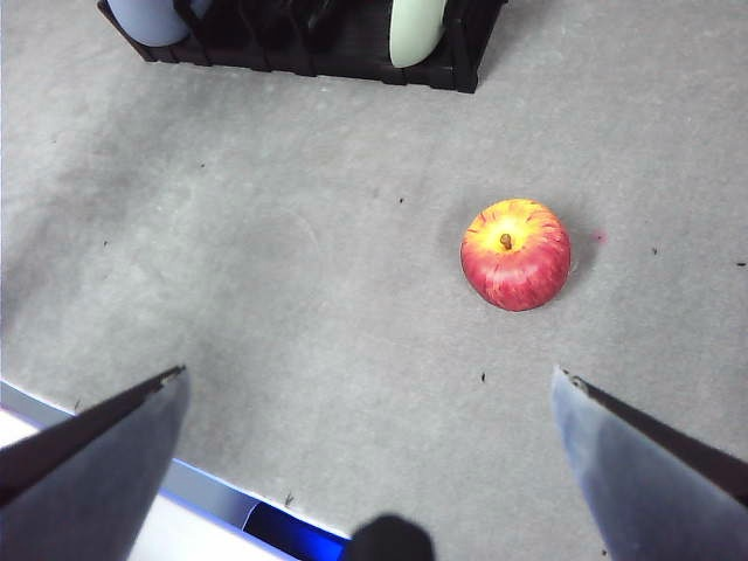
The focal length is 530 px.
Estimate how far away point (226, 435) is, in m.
0.408
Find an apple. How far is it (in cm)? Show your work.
Position in the image: (516, 251)
Edge pixels: (477, 215), (556, 293)
Span in the image = √((556 - 477)² + (293 - 215)²) = 111 px
Actual span ≈ 7.2 cm
Distance = focal length · actual span / span in the image = 530 · 7.2 / 111 = 34.4 cm
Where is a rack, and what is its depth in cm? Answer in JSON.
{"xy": [265, 35], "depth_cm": 53.4}
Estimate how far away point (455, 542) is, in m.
0.336
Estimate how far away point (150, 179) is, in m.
0.541
